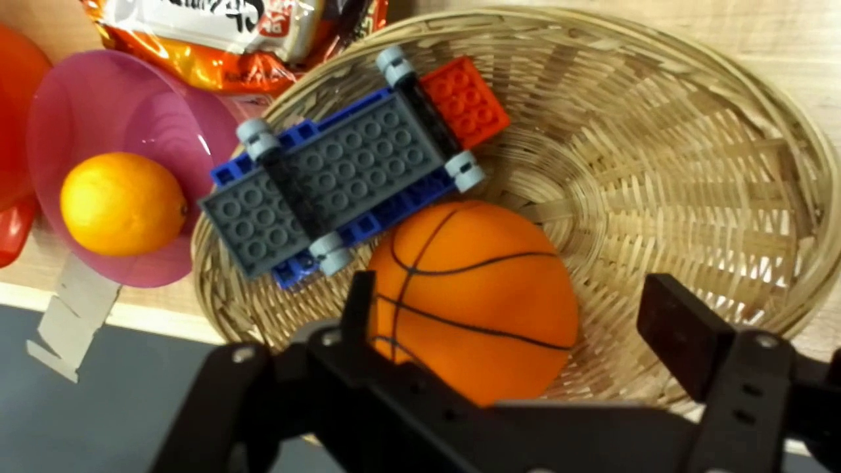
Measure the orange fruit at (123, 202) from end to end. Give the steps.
True size: about 5.4 cm
Opposite edges: (123, 152), (123, 257)
Apparent size = 257 - 152 = 105 px
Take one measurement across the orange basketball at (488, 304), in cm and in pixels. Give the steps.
True size: about 8.2 cm
Opposite edges: (376, 248), (573, 346)
Apparent size = sqrt((573 - 376)^2 + (346 - 248)^2) = 220 px
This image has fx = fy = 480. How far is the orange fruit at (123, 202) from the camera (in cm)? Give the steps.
Depth = focal length * true size / apparent size = 480 * 5.4 / 105 = 24.7 cm
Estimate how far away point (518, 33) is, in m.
0.17
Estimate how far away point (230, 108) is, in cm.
25.8
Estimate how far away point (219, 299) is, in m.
0.21
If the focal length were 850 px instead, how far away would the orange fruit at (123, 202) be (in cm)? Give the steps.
Depth = focal length * true size / apparent size = 850 * 5.4 / 105 = 43.7 cm
